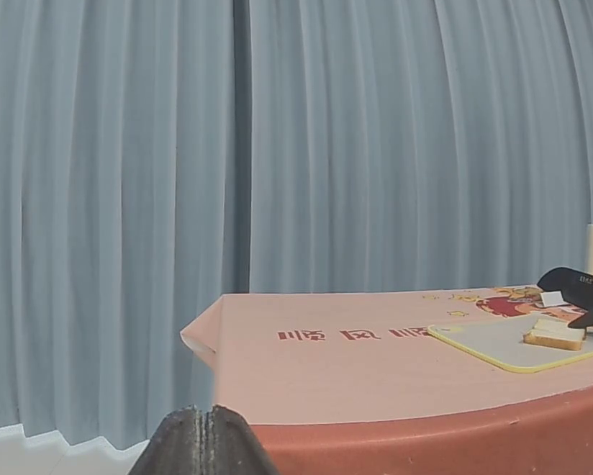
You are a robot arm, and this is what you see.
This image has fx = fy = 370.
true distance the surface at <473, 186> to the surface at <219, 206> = 1.0 m
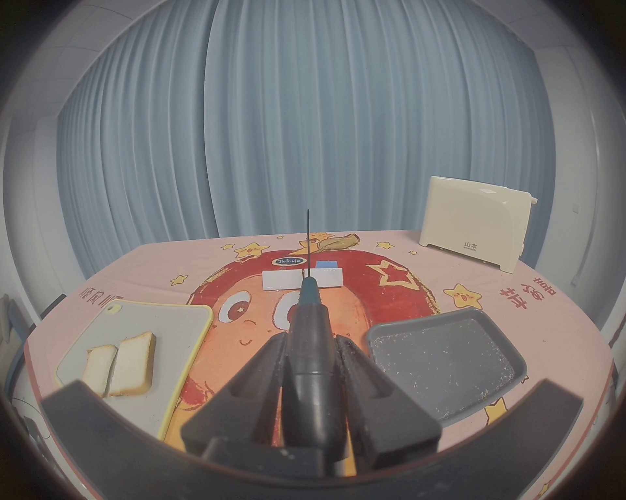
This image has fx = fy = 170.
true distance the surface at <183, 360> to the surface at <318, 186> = 0.9 m
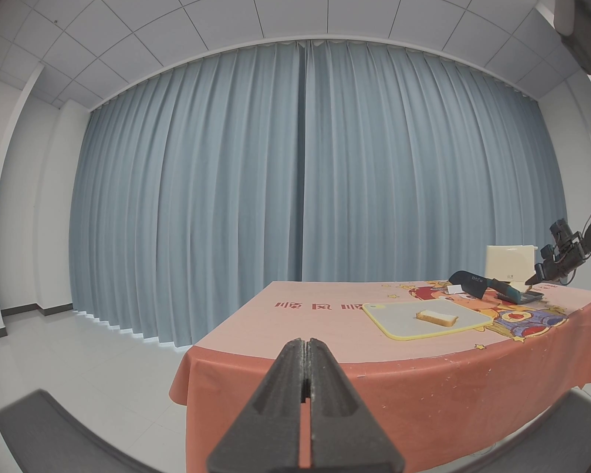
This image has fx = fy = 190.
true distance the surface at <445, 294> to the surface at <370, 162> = 1.0 m
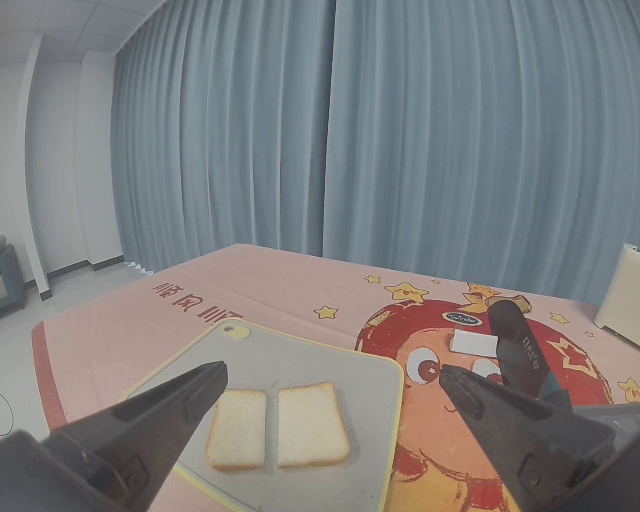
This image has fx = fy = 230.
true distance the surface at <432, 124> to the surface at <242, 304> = 0.9 m
